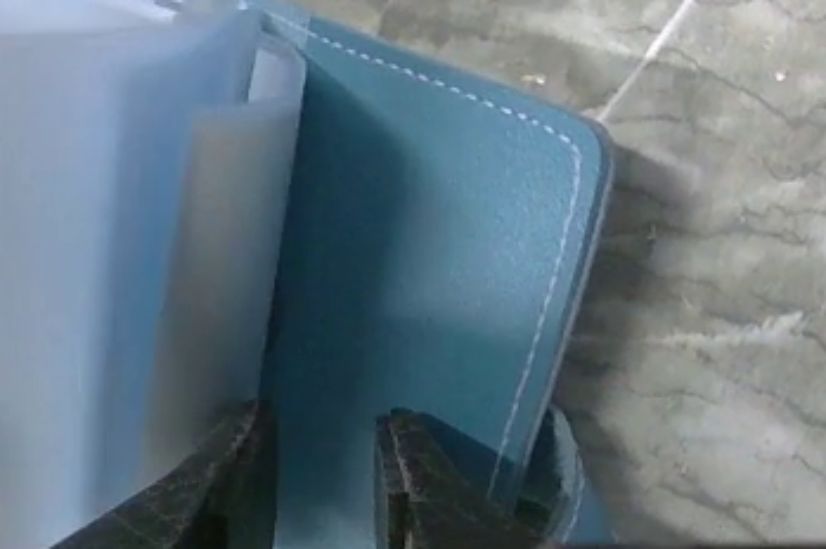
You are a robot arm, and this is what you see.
forward end effector travel left to the sleeves at x=95, y=202 - 5 millimetres
the blue cover at x=439, y=247 L/R of the jaws - Right
fingers to the blue cover at x=439, y=247 forward along the approach axis - 12 millimetres
the sleeves at x=95, y=202 L-R distance from jaws - Left 31 millimetres
